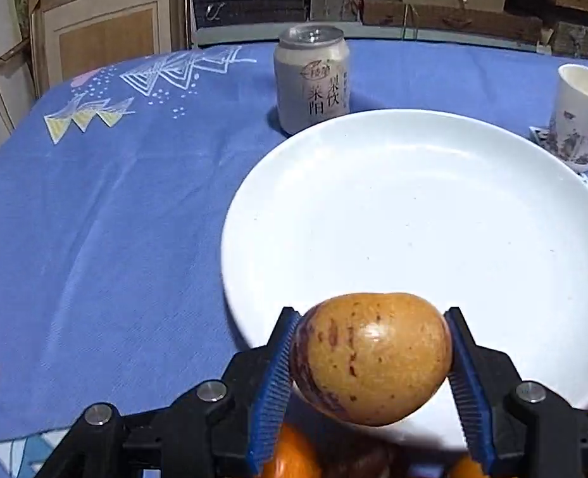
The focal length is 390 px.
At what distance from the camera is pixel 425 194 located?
269 mm

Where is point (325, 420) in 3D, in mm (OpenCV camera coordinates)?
(13, 90, 178)

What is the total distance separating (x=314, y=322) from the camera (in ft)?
0.327

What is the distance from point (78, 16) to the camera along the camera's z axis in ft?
3.315

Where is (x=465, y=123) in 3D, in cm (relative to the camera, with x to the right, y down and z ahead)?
(13.7, -9.4, 28.3)

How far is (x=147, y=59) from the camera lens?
48.2 cm

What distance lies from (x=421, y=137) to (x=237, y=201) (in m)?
0.158

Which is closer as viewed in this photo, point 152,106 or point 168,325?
point 168,325

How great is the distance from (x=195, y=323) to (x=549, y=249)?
236mm

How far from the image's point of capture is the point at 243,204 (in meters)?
0.237

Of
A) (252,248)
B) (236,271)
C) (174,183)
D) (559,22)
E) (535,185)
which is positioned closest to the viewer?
(236,271)

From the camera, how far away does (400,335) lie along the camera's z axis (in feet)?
0.292

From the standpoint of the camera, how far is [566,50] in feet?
3.137

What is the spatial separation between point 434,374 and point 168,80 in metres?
0.461

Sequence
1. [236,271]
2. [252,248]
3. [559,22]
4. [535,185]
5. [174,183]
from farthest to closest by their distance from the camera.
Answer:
[559,22], [174,183], [535,185], [252,248], [236,271]

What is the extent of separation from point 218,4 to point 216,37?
118mm

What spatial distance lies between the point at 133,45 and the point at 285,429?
1.263 metres

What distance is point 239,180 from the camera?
0.306 meters

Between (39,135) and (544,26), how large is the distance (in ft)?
4.664

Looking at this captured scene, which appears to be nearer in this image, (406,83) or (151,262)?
(151,262)

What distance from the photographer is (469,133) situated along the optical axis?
28.2 cm

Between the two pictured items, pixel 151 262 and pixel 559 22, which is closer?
pixel 151 262

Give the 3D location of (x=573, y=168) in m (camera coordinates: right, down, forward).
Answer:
(0.251, -0.064, 0.282)
